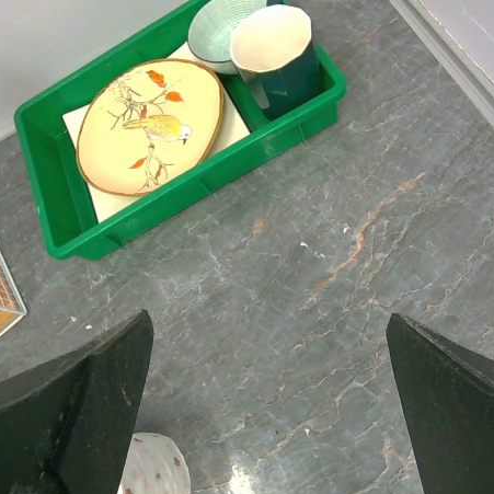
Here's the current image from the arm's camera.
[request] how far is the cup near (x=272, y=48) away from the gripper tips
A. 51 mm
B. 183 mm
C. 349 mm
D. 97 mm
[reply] C.
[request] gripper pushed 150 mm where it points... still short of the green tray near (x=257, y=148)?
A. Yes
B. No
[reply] A.
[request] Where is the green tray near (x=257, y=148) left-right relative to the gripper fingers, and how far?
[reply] 13 mm to the left
